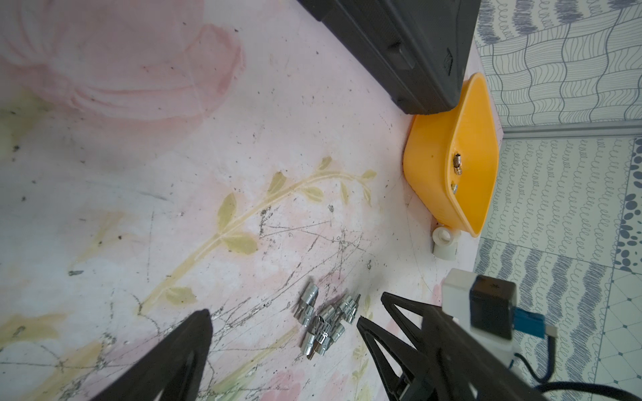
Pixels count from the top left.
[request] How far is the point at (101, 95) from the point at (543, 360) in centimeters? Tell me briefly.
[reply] Around 99.2 cm.
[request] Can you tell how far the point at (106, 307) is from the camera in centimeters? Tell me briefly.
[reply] I'd estimate 12.5 cm.
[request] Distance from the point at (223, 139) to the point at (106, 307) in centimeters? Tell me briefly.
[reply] I get 11.2 cm.
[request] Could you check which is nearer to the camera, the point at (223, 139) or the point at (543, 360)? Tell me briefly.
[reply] The point at (223, 139) is in front.
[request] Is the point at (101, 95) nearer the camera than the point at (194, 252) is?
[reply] Yep.
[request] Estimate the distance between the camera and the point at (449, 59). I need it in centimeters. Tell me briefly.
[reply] Close to 22.7 cm.
